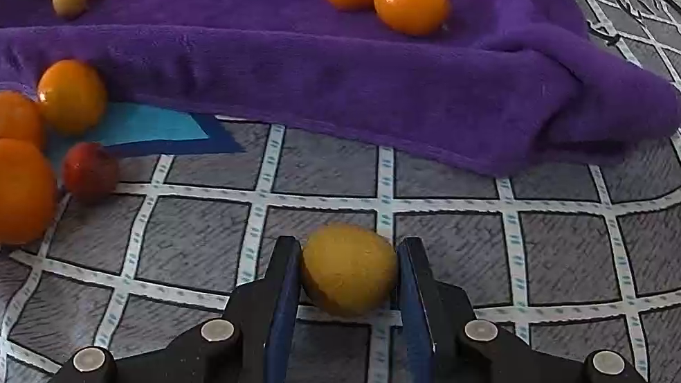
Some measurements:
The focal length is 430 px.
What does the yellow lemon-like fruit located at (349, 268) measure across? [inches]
About 0.9 inches
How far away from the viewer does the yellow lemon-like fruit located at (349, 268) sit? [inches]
About 4.1 inches
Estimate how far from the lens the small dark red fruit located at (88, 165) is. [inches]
About 5.3 inches
